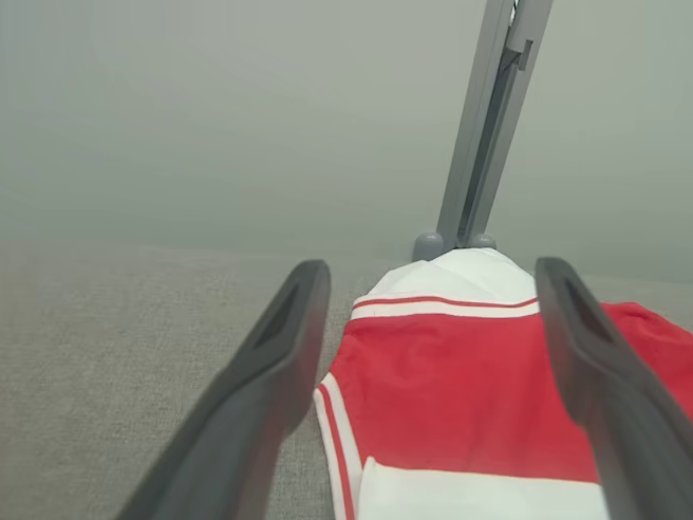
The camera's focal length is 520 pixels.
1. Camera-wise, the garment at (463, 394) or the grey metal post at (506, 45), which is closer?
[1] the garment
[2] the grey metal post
1
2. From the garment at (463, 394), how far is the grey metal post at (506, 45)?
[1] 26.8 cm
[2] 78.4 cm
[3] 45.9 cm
3
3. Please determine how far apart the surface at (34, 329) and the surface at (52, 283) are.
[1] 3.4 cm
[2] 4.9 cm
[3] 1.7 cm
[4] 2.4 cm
2
